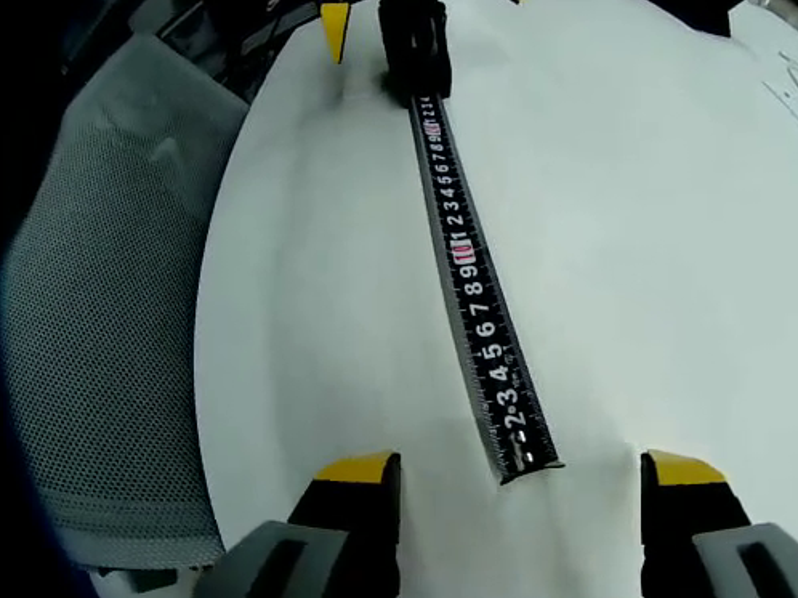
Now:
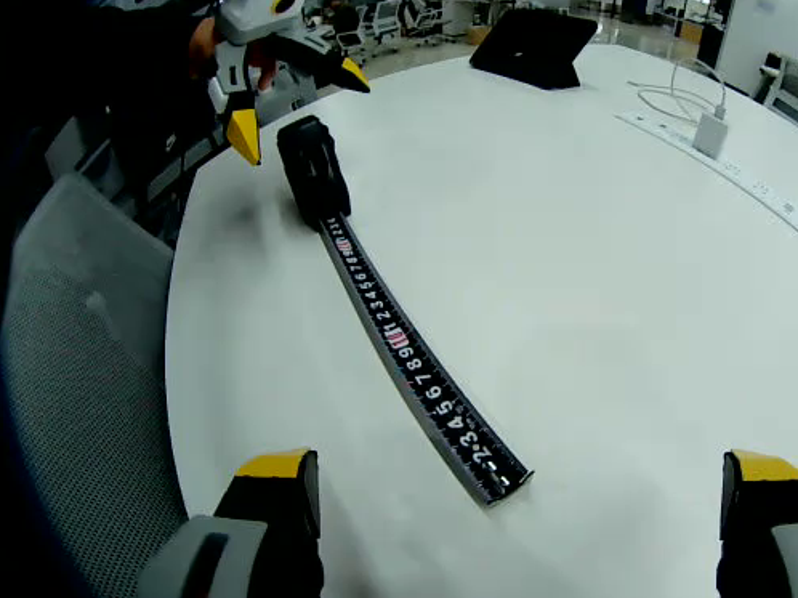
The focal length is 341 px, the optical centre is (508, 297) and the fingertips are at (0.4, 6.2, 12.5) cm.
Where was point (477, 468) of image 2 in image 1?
[504, 434]
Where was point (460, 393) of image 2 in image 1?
[515, 340]
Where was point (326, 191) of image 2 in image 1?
[426, 65]
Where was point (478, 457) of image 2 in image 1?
[510, 422]
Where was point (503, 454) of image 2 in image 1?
[539, 429]
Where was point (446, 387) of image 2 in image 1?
[502, 327]
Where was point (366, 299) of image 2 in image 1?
[440, 196]
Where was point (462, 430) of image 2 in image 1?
[503, 384]
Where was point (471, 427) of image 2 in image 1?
[515, 385]
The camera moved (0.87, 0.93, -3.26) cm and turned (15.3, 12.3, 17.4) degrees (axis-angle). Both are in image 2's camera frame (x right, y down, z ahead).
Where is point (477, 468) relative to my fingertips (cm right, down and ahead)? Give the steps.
Match in image 1: (504, 434)
Lens distortion: too large to triangulate
Depth by eye ≈ 13.8 cm
Right of the camera ≈ -1.4 cm
Down from the camera ≈ 7.6 cm
Offset = (right, down, depth) - fingertips = (-1.4, 7.6, 13.8) - (0.4, 6.2, 12.5) = (-1.8, 1.4, 1.3) cm
Between the fingers? maybe
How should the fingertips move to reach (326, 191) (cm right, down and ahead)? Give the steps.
Match in image 1: (426, 65)
Lens distortion: too large to triangulate
Depth by eye ≈ 23.5 cm
Right of the camera ≈ -14.6 cm
Down from the camera ≈ -8.5 cm
Offset = (right, down, depth) - fingertips = (-14.6, -8.5, 23.5) - (0.4, 6.2, 12.5) = (-15.0, -14.7, 11.0) cm
Between the fingers? no
